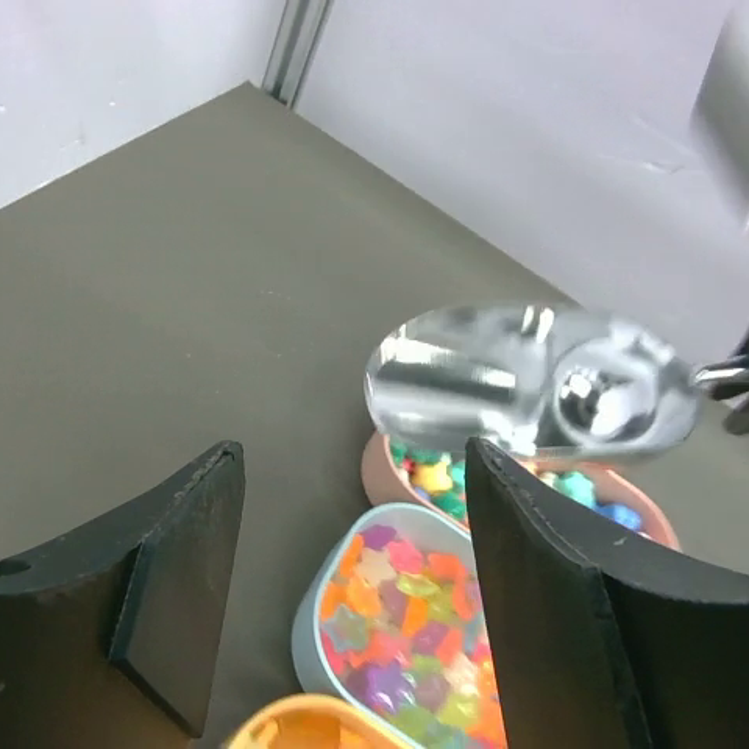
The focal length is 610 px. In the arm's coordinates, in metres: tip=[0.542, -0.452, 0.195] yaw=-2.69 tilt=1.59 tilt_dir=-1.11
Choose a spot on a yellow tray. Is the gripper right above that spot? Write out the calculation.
Yellow tray: pixel (303, 721)
Where the gripper would land: (227, 654)
Error right in the picture ≈ 0.030 m
Error up in the picture ≈ -0.030 m
Picture right, in the arm's axes = (cos(yaw), sin(yaw)) = (cos(-2.69), sin(-2.69)) = (-0.900, -0.436)
Picture up, in the arm's axes = (-sin(yaw), cos(yaw)) = (0.436, -0.900)
Move = error right * picture right + error up * picture up = 0.030 * (-0.900, -0.436) + (-0.030) * (0.436, -0.900) = (-0.040, 0.014) m
Target = tip + move = (0.542, -0.452) + (-0.040, 0.014) = (0.502, -0.438) m
Length of the move = sqrt((-0.040)^2 + 0.014^2) = 0.042 m
Lined up (within 0.02 m)? 0.042 >= 0.02, so no
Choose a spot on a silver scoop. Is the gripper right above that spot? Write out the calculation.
Silver scoop: pixel (556, 383)
Where the gripper would land: (227, 654)
Error right in the picture ≈ 0.086 m
Error up in the picture ≈ 0.062 m
Picture right, in the arm's axes = (cos(yaw), sin(yaw)) = (cos(-2.69), sin(-2.69)) = (-0.900, -0.436)
Picture up, in the arm's axes = (-sin(yaw), cos(yaw)) = (0.436, -0.900)
Move = error right * picture right + error up * picture up = 0.086 * (-0.900, -0.436) + 0.062 * (0.436, -0.900) = (-0.050, -0.093) m
Target = tip + move = (0.542, -0.452) + (-0.050, -0.093) = (0.492, -0.545) m
Length of the move = sqrt((-0.050)^2 + (-0.093)^2) = 0.106 m
Lined up (within 0.02 m)? 0.106 >= 0.02, so no
